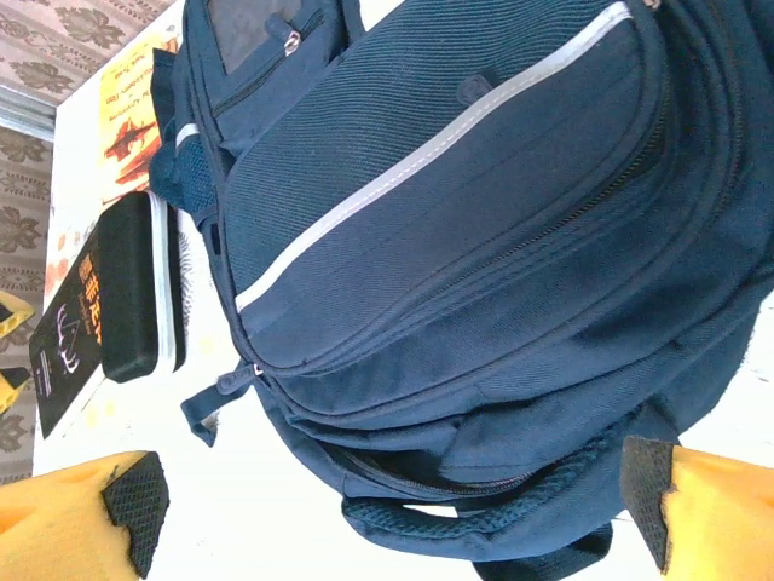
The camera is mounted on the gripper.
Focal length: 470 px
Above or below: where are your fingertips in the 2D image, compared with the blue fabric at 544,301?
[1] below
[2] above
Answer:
1
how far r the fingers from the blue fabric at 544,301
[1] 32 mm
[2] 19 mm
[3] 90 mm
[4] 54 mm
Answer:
3
